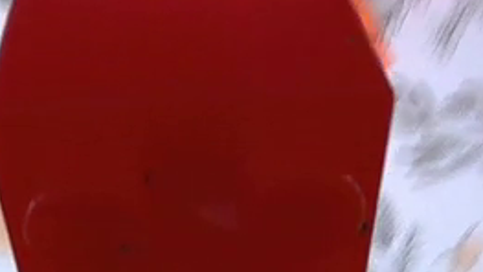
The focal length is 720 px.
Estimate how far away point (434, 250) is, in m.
0.26
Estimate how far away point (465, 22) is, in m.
0.23
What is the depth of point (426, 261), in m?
0.26
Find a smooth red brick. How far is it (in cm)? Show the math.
Location: (188, 168)
Endpoints: (10, 235), (371, 235)
Apparent span = 371 − 10 = 361 px
Real span ≈ 3.0 cm
Depth = focal length × real span ÷ apparent span = 720 × 3.0 ÷ 361 = 6.0 cm
